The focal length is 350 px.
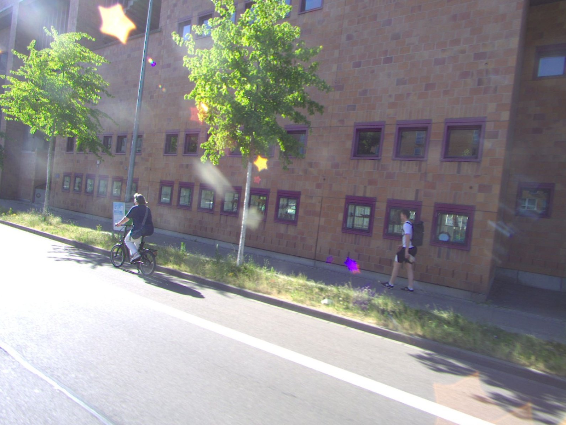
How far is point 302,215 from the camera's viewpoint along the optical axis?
10.6 m

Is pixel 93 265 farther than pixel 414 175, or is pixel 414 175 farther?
pixel 414 175

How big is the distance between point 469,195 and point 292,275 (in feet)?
15.1

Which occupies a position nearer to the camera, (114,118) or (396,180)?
(396,180)

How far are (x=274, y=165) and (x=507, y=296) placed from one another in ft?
24.3

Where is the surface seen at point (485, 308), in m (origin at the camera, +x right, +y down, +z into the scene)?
(4.41, 2.01, 7.43)

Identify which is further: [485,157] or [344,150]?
[344,150]

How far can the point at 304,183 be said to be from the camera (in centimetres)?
1068

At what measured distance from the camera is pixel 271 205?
1131 cm

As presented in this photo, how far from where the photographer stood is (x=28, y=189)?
24186 millimetres

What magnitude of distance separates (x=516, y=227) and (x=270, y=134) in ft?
27.1

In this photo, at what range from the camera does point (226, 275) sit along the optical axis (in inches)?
308

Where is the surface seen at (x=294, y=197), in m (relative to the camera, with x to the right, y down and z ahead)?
(0.36, -0.45, 10.89)

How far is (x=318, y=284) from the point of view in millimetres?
7674

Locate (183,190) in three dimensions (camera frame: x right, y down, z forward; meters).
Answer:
(-3.97, -0.83, 14.02)

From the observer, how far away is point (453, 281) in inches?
321

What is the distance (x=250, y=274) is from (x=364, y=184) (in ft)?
13.1

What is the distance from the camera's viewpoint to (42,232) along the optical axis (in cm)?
1162

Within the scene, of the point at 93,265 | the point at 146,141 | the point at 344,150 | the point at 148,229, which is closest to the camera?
the point at 148,229

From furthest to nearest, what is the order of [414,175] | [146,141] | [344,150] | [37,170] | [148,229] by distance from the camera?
[37,170] > [146,141] > [344,150] > [414,175] > [148,229]

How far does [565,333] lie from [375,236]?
4406 mm

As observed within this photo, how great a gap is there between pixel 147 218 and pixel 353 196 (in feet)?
17.6

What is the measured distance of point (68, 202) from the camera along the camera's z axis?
18865 mm
